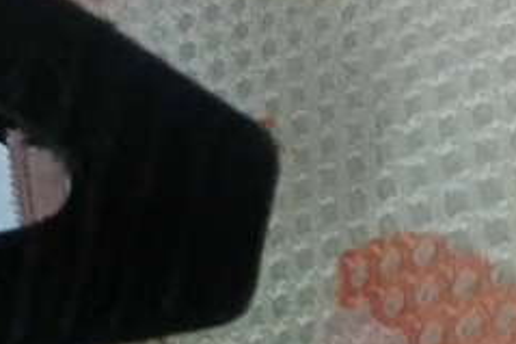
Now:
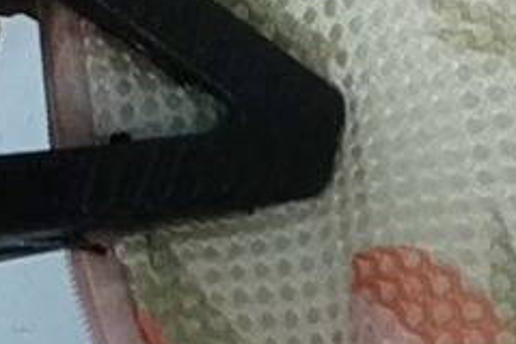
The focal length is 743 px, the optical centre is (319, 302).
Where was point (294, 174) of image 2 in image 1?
moved
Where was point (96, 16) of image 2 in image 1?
moved
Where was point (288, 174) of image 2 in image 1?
moved
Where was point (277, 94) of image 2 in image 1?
moved
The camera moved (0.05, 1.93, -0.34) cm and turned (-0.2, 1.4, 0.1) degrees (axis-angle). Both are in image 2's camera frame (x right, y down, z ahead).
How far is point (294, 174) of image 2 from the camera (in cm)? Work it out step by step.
Match in image 1: it moved, so can't triangulate
Estimated depth ~ 9.8 cm
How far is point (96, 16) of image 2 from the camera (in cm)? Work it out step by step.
Match in image 1: it moved, so can't triangulate
Estimated depth ~ 9.1 cm
